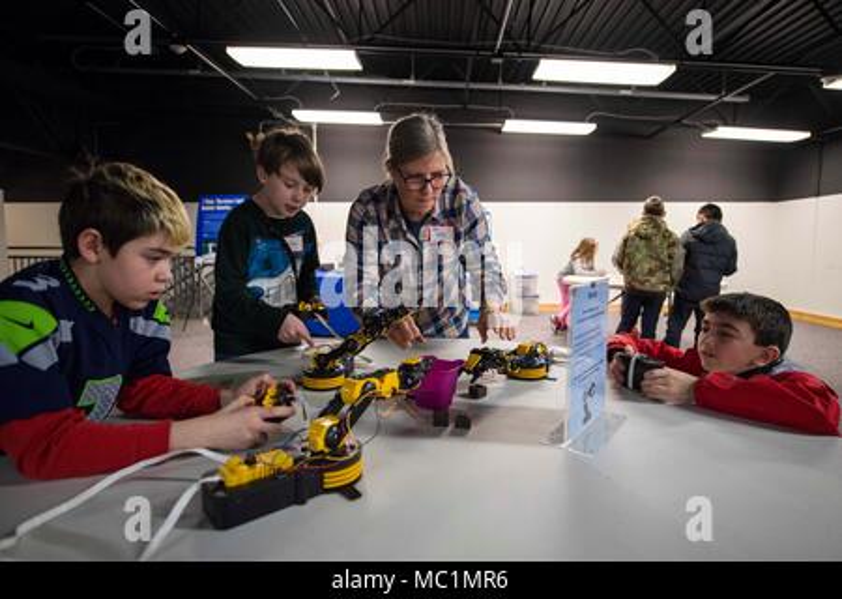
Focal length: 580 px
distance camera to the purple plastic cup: 1.162 m
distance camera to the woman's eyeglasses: 1.633 m
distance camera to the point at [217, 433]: 1.016 m
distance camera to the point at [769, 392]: 1.177 m
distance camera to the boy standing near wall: 1.750 m
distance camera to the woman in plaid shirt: 1.810 m
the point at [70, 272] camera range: 1.109 m
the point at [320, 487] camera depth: 0.905 m
